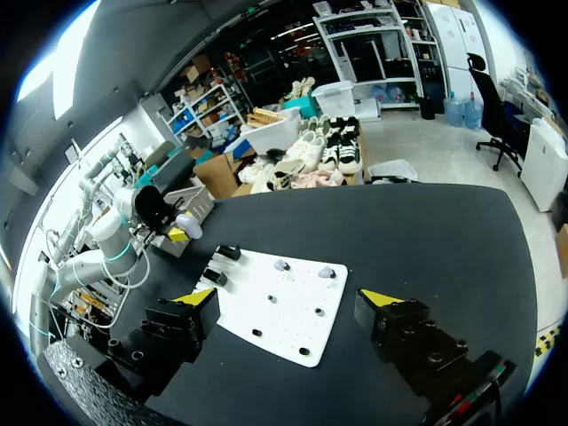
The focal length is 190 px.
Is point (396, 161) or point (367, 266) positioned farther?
point (396, 161)

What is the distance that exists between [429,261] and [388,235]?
0.09m

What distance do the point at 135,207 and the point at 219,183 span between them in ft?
4.79

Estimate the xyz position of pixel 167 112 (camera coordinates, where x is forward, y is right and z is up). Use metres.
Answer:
(3.665, -3.295, 3.024)

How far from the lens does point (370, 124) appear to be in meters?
2.19

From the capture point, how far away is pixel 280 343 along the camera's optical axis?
0.746 ft

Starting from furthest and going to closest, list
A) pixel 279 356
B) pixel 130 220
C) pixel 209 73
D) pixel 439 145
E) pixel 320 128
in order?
pixel 209 73, pixel 439 145, pixel 320 128, pixel 130 220, pixel 279 356

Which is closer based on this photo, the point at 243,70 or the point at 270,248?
the point at 270,248

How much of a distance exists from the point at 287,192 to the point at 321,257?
0.720 feet

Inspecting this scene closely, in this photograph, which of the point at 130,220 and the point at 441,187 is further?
the point at 130,220

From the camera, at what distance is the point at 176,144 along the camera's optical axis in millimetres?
4034

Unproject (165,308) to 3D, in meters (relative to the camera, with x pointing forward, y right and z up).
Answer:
(0.062, -0.053, -0.037)

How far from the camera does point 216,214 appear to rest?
21.72 inches

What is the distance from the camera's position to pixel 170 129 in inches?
147.68

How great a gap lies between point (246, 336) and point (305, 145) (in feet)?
3.08

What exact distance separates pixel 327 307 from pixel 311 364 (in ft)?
0.28

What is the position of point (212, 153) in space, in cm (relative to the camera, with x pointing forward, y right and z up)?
(306.0, -137.7, 127.5)

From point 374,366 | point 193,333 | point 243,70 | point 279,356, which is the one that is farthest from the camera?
point 243,70

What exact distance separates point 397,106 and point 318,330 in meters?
3.08

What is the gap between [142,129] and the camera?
10.498 ft

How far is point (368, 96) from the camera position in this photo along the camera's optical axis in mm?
2248

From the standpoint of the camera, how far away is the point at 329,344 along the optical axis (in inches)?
8.18

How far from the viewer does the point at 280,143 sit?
120.3 cm
